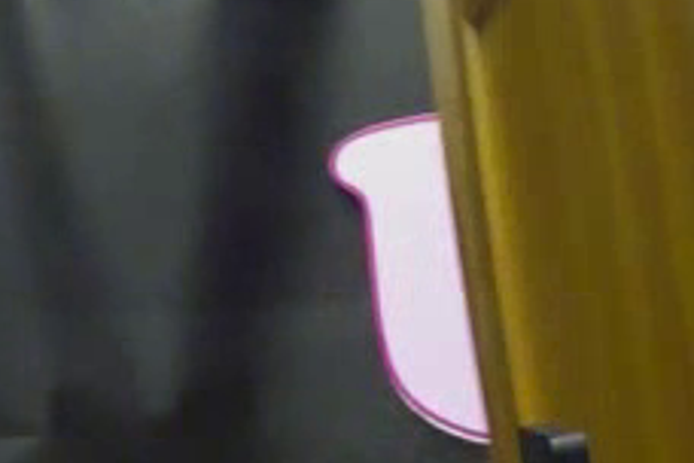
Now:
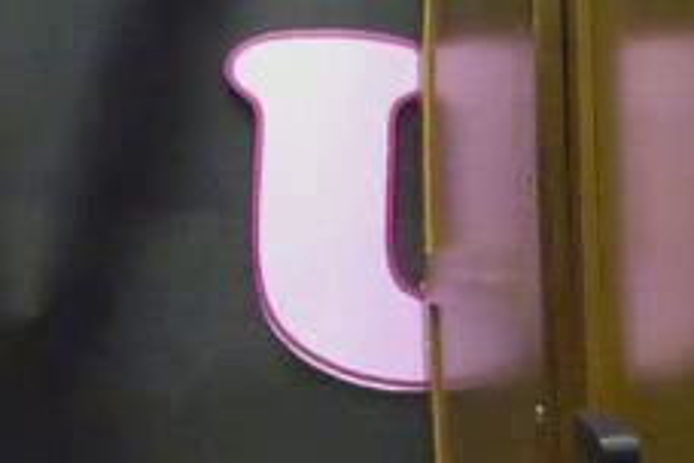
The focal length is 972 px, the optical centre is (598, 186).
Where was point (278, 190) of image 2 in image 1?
[390, 272]
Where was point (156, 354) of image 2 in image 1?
[302, 433]
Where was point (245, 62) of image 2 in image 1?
[344, 159]
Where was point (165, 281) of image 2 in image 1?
[301, 367]
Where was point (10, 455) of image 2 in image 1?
out of view
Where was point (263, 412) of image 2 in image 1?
out of view
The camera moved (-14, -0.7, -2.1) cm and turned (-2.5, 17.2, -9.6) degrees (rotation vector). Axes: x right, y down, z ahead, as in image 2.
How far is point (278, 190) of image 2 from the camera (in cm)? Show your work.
Match in image 1: (390, 272)
Lens distortion: too large to triangulate
Estimated depth ~ 66.1 cm
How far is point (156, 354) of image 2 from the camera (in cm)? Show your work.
Match in image 1: (302, 433)
Lens distortion: too large to triangulate
Estimated depth ~ 60.2 cm
